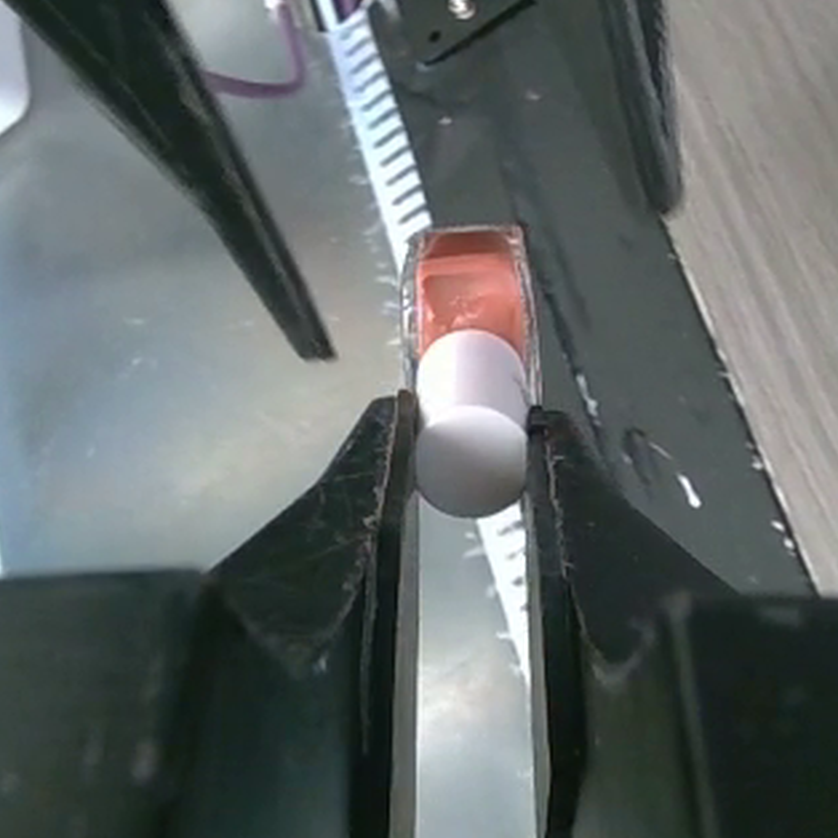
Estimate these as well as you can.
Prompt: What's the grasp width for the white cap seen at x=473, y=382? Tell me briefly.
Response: The white cap seen at x=473, y=382 is roughly 13 mm across.

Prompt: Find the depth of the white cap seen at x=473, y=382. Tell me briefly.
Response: The camera sees the white cap seen at x=473, y=382 at a depth of 135 mm.

